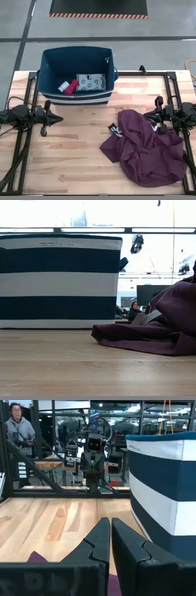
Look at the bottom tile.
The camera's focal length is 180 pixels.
Prompt: The surface at (x=76, y=459) from the surface at (x=149, y=446), distance? Roughly is fine.
Response: 30 centimeters

Prompt: is the surface at (x=104, y=519) closer than 20 centimeters to the camera
Answer yes or no.
Response: Yes

Prompt: Distance between the surface at (x=111, y=501) and the surface at (x=104, y=519) please
Roughly is fine.
Response: 65 centimeters

Prompt: Tell which is farther away: the surface at (x=188, y=417) or the surface at (x=149, y=446).
Response: The surface at (x=188, y=417)

Prompt: What margin of depth does the surface at (x=9, y=501) have over the surface at (x=76, y=459)? Roughly is fine.
Response: 13 centimeters

Prompt: So how far away from us is the surface at (x=111, y=501) in this picture? Roughly is fine.
Response: 75 centimeters

